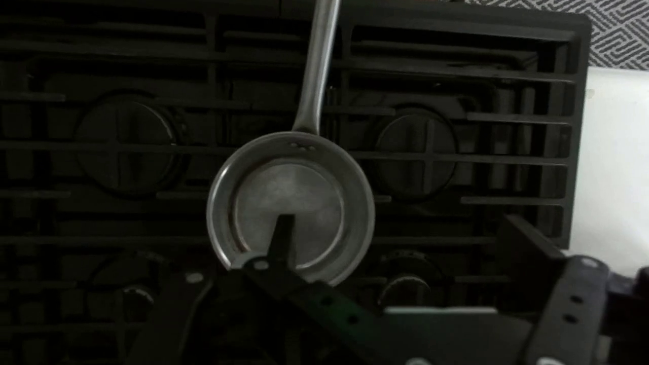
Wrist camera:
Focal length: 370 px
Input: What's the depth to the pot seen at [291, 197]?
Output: 422 millimetres
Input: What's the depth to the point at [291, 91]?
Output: 465 millimetres
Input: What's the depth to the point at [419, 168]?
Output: 473 millimetres
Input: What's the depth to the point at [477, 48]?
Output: 473 millimetres
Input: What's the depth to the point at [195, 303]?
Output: 97 millimetres
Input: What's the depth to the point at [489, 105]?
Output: 498 millimetres
